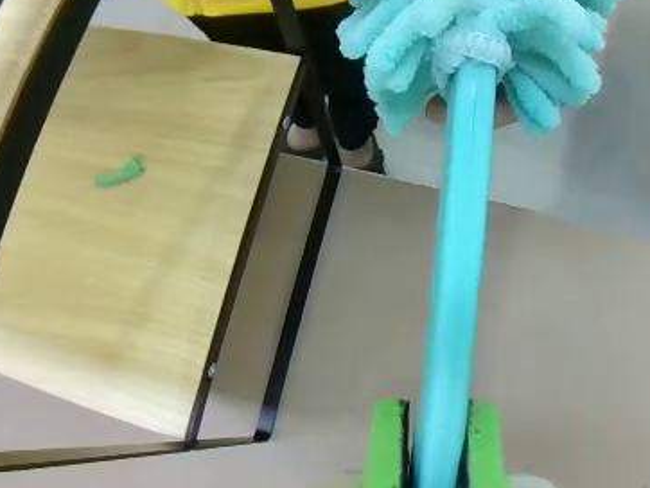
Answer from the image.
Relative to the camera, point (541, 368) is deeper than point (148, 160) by ten centimetres.
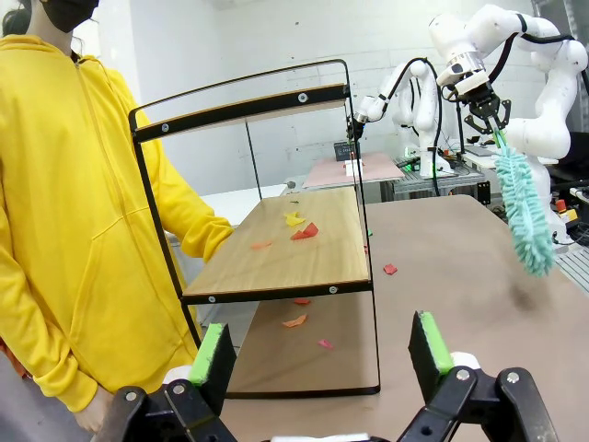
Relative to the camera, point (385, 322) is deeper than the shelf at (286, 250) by eight centimetres.
